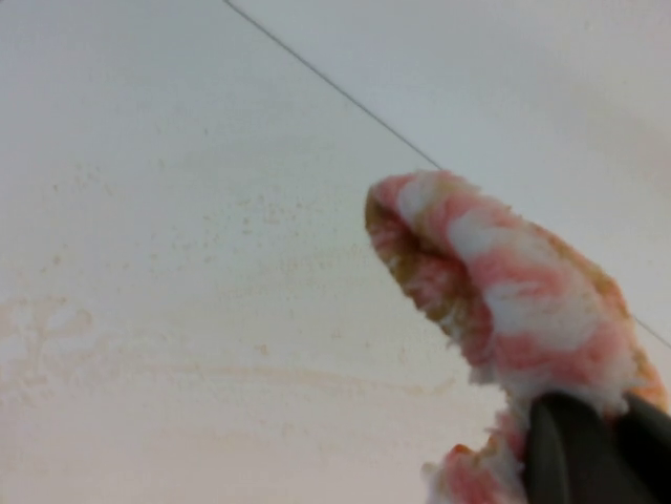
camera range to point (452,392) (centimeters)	42.9
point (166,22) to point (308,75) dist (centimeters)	11.3
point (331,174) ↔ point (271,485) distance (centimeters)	21.4
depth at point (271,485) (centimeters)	39.8
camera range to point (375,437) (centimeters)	41.4
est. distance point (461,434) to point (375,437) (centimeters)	5.7
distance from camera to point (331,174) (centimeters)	45.6
